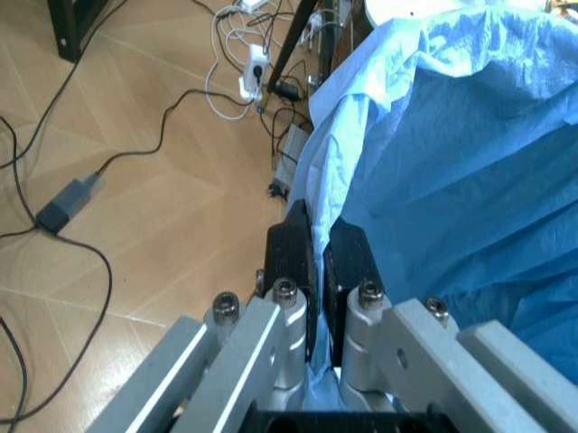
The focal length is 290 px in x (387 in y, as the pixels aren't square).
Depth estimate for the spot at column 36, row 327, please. about 70.4 centimetres
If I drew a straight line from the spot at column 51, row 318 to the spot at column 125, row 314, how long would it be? about 16.4 centimetres
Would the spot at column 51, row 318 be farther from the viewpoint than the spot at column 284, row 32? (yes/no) no
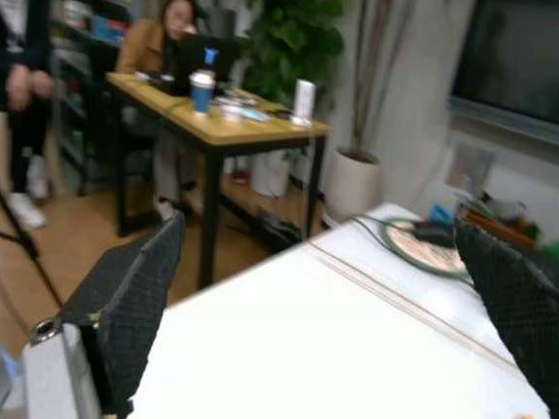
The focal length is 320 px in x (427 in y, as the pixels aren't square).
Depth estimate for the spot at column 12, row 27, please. about 182.4 centimetres
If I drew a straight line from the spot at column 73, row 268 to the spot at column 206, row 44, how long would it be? about 113.4 centimetres
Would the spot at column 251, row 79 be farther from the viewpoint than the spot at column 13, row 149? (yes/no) yes
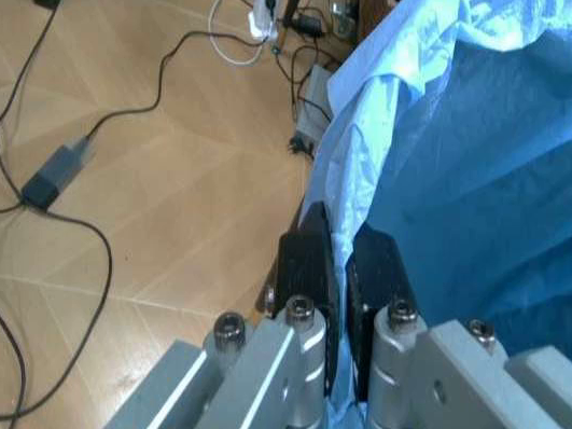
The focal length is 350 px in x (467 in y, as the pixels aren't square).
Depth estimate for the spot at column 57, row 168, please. about 88.0 centimetres
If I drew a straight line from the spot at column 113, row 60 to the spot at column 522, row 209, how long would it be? about 114.9 centimetres
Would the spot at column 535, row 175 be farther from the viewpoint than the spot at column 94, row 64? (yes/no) no
